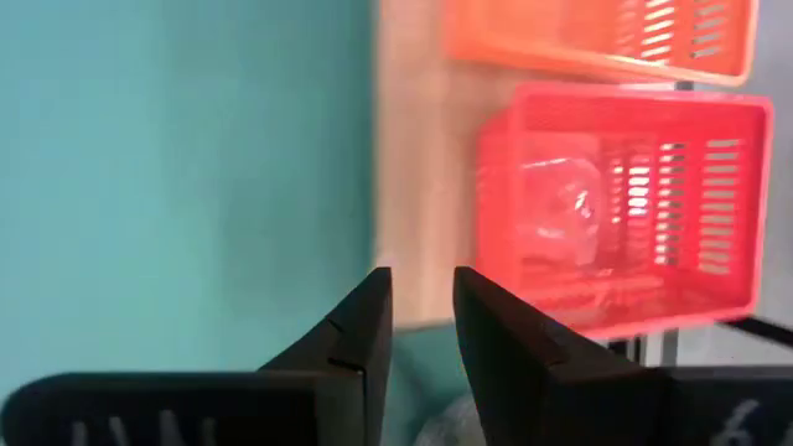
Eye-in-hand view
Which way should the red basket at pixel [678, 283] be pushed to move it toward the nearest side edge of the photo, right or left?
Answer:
right
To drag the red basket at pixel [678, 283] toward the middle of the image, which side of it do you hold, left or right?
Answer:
left
